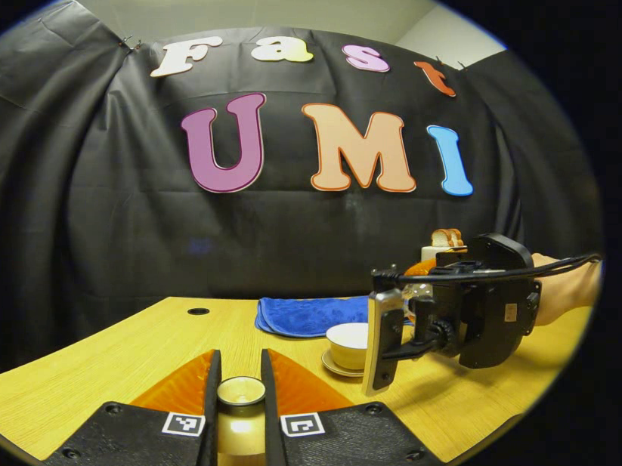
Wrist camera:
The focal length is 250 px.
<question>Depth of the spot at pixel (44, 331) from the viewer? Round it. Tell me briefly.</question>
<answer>About 0.26 m from the camera.</answer>
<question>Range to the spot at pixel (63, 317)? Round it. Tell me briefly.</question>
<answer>The depth is 0.33 m.</answer>
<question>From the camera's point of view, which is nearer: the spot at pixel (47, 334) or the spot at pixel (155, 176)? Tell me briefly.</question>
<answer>The nearer one is the spot at pixel (47, 334).</answer>
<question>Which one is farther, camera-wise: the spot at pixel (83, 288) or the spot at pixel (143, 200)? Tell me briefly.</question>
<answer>That's the spot at pixel (143, 200).</answer>
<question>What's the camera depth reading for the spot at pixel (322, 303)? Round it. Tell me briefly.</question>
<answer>About 0.49 m from the camera.</answer>
